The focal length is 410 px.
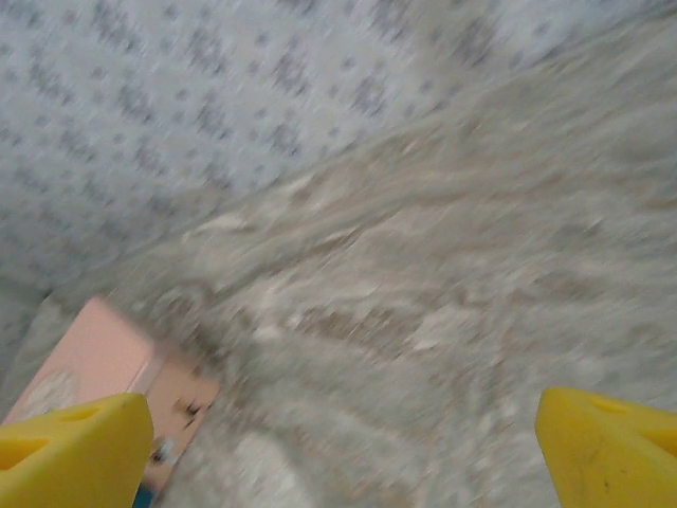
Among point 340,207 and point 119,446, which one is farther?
point 340,207

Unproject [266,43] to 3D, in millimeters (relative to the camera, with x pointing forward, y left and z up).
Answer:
(408, 73, 209)

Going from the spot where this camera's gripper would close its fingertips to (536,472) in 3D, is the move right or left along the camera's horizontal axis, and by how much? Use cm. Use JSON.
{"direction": "right", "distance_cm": 10.9}

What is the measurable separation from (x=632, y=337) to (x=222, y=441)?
1.060ft

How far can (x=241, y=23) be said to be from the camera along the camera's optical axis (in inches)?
15.48

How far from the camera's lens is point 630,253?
260 mm

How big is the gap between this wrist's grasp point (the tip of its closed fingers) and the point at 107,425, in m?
0.05

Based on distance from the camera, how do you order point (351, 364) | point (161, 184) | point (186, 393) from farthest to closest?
1. point (161, 184)
2. point (186, 393)
3. point (351, 364)

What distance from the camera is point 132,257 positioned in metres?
0.65

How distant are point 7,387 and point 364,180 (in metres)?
0.67

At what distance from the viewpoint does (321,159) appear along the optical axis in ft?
1.66

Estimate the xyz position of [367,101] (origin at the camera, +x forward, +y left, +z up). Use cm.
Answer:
(45.4, -3.0, 16.9)

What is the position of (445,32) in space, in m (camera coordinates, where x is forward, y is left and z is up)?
(0.392, -0.101, 0.212)

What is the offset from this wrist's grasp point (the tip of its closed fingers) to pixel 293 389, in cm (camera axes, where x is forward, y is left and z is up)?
(25.6, 4.0, -7.9)

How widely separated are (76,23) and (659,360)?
0.55 m

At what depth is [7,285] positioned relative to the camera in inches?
30.82

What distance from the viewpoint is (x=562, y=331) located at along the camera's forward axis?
0.26 m

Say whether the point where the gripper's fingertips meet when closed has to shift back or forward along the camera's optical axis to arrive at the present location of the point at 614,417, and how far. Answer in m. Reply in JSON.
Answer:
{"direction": "back", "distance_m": 0.019}

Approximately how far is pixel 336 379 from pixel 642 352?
206mm

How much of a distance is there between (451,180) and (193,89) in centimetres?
29.6

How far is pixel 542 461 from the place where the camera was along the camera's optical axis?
9.05 inches

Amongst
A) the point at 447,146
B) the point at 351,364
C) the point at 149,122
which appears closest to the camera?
the point at 351,364

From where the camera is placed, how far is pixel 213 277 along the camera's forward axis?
0.50m

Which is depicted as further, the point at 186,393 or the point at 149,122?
the point at 149,122

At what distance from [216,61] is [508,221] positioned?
328 mm

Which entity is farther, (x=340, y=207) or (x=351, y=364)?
(x=340, y=207)

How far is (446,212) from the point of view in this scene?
357mm
